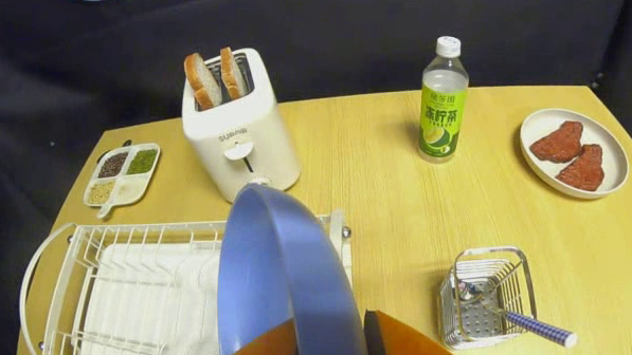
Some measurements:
depth from camera for the table seen at [612, 281]
A) 129.8 cm
B) 268.2 cm
C) 62.8 cm
D) 30.4 cm

D

Give me the direct distance from the bottle seen at [444, 101] to the seasoning tray seen at [123, 175].
A) 85.1 cm
B) 53.9 cm

B

For my depth test, please say which of the point at [433, 316] and the seasoning tray seen at [123, 175] is the farther object.
A) the point at [433, 316]
B) the seasoning tray seen at [123, 175]

B

What's the distance to the white dish rack seen at [125, 302] from the camera position?
A) 56.6 cm
B) 39.7 cm
C) 80.5 cm
D) 27.9 cm

B

If I'm looking through this camera, how far away is the bottle seen at [444, 101]?
A) 40.6 cm
B) 21.4 cm
C) 6.0 cm
D) 11.3 cm

A

